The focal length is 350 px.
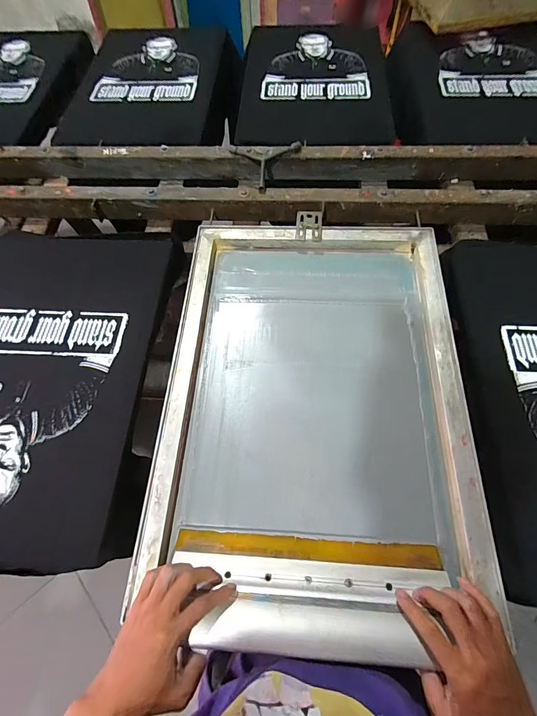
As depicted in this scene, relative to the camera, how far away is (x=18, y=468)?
539mm

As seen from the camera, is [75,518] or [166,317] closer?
[75,518]

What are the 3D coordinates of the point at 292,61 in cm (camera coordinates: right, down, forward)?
(7.0, -86.4, 101.2)

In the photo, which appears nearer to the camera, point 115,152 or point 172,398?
point 172,398

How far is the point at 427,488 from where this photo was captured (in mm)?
503

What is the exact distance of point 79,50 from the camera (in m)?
1.089

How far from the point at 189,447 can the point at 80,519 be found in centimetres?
18.7

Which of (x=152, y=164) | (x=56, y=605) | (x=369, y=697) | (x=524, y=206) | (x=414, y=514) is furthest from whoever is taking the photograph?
(x=56, y=605)

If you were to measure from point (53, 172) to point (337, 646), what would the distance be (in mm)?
1080

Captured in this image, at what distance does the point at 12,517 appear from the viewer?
51.5cm

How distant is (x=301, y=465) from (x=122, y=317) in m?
0.422

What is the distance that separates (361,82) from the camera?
0.948m

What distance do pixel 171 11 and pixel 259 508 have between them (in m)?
2.824

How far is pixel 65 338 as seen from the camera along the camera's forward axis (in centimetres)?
64.6

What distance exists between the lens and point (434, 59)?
0.967 meters

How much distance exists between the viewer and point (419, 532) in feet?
1.559

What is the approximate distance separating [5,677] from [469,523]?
1695 millimetres

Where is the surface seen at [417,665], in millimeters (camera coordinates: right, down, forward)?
(159, 328, 370)

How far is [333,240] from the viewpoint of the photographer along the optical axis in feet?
2.268

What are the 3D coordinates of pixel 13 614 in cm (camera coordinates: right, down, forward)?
(-94.5, 95.1, 128.6)

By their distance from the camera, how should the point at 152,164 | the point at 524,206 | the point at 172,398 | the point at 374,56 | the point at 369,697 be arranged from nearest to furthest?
the point at 369,697 → the point at 172,398 → the point at 524,206 → the point at 152,164 → the point at 374,56

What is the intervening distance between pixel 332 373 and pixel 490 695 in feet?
1.320

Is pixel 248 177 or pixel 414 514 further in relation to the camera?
pixel 248 177
